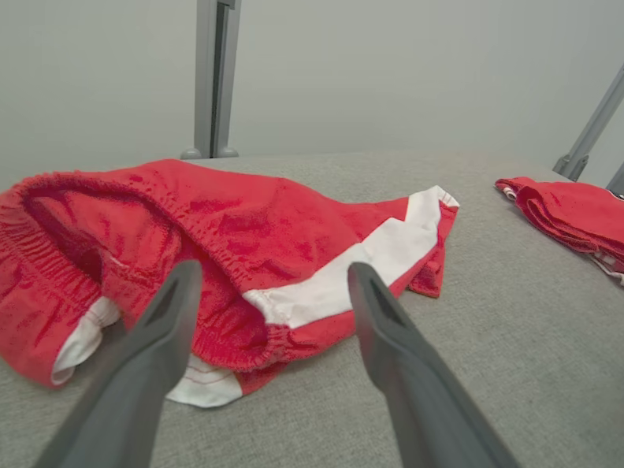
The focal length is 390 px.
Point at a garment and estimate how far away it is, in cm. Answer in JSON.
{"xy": [88, 235], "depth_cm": 16.5}
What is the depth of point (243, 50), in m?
0.622
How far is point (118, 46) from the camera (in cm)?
54.6
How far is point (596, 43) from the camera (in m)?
0.846
